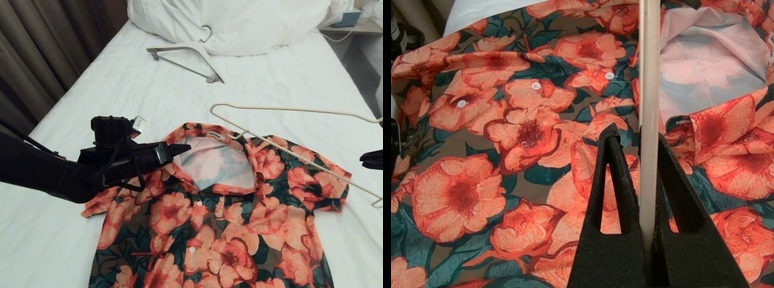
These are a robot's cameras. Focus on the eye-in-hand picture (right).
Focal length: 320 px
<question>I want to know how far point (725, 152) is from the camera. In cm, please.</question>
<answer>31.5 cm or so.</answer>
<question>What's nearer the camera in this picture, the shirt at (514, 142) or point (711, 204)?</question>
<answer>Point (711, 204) is nearer the lens.</answer>
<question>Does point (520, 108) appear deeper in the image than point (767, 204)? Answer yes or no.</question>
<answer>yes</answer>
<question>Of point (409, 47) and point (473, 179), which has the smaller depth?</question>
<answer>Point (473, 179) is nearer the lens.</answer>
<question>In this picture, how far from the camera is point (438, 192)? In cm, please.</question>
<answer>About 36.0 cm from the camera.</answer>
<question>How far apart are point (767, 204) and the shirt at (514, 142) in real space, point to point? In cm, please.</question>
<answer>That's roughly 28.4 cm.</answer>
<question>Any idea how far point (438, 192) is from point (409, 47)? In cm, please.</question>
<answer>Approximately 44.9 cm.</answer>
